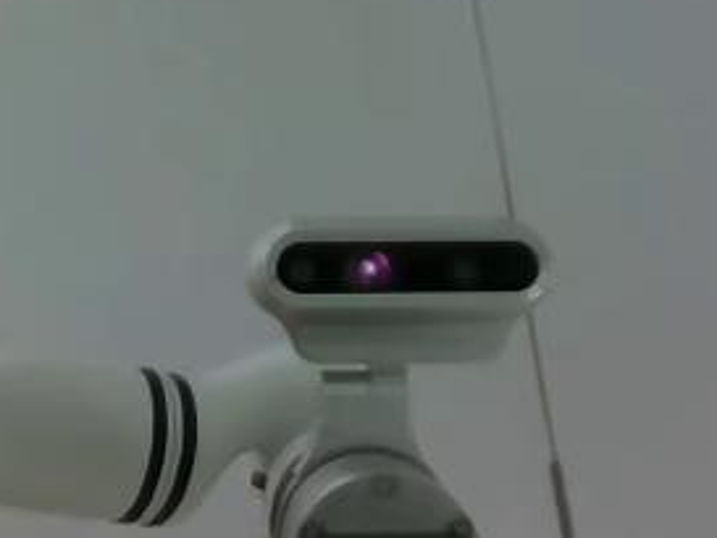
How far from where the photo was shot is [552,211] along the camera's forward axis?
91.5 cm

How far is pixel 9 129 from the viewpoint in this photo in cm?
87.7

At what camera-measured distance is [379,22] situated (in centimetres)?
89.9

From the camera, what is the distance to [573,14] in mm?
910

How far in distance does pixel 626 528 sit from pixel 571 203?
18.5 centimetres

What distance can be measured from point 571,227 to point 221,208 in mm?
199

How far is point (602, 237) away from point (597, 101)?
0.256ft

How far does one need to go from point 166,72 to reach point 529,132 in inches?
8.24

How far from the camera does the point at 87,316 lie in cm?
88.7

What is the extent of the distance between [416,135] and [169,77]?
0.473 ft

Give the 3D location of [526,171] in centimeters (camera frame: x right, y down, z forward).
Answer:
(9.6, -5.6, 91.2)

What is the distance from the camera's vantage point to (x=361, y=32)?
0.898 meters

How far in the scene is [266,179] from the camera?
896 millimetres

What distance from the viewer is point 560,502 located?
91.9cm

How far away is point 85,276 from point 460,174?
22.0 centimetres

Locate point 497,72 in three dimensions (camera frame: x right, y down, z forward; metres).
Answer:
(0.080, -0.112, 0.907)

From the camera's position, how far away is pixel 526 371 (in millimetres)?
920

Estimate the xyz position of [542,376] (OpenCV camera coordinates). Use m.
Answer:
(0.103, 0.060, 0.917)
